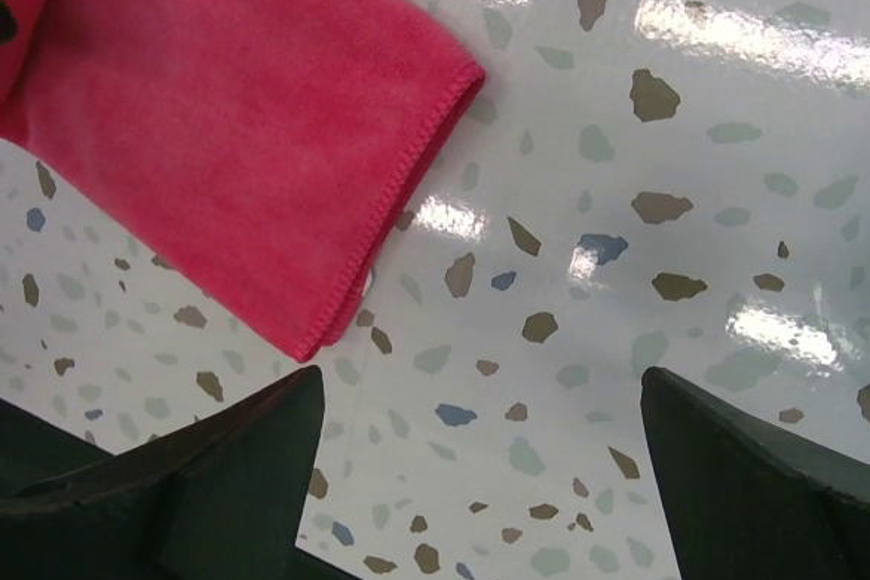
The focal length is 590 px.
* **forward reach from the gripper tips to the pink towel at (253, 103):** 13 centimeters
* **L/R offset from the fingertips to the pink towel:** left by 9 centimeters
